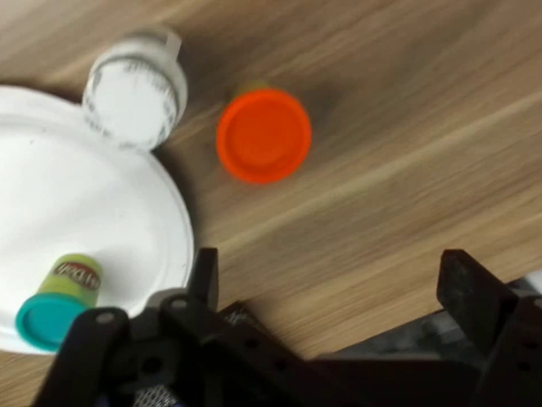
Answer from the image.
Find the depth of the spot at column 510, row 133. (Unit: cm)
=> Close to 30.3 cm.
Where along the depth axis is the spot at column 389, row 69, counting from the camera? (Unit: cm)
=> About 26.7 cm from the camera.
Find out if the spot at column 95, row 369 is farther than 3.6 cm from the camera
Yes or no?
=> Yes
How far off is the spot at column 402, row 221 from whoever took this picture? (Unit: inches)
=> Around 13.1 in.
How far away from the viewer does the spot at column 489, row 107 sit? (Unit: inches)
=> The spot at column 489, row 107 sits about 11.4 in away.
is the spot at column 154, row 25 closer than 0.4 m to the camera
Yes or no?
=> Yes
